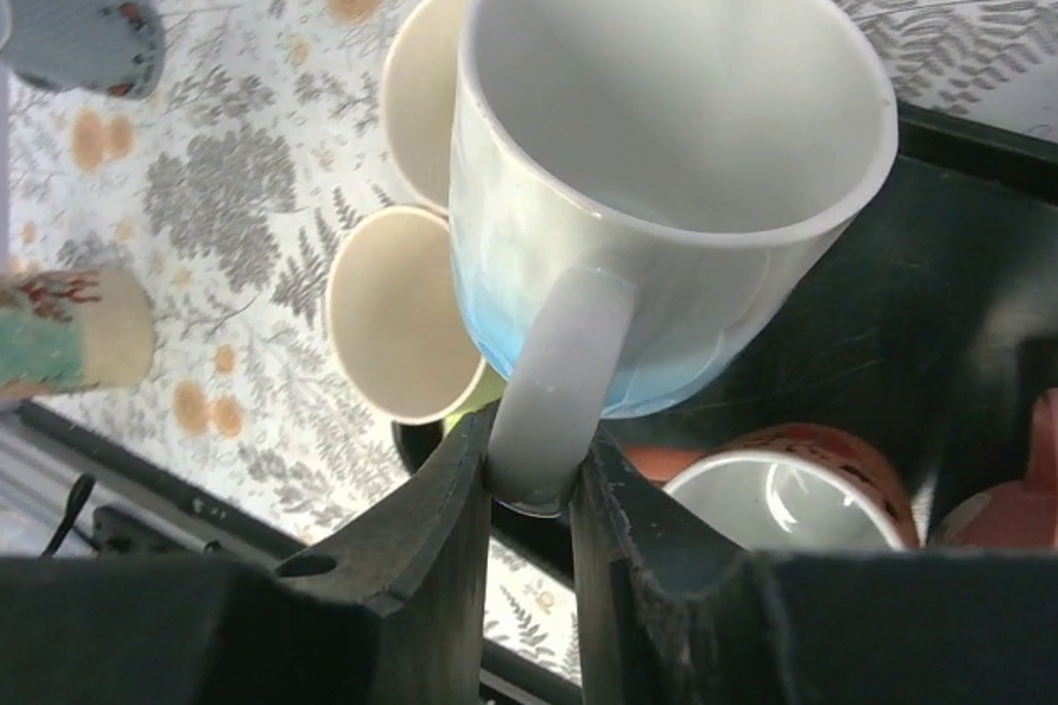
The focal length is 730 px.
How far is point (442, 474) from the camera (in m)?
0.107
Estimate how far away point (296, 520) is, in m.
0.471
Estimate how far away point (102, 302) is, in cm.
49.8
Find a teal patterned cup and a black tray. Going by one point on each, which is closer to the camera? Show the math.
Teal patterned cup: pixel (43, 333), depth ~ 46.5 cm
Black tray: pixel (957, 307), depth ~ 27.0 cm
Comparison: 27.0 < 46.5
Closer: black tray
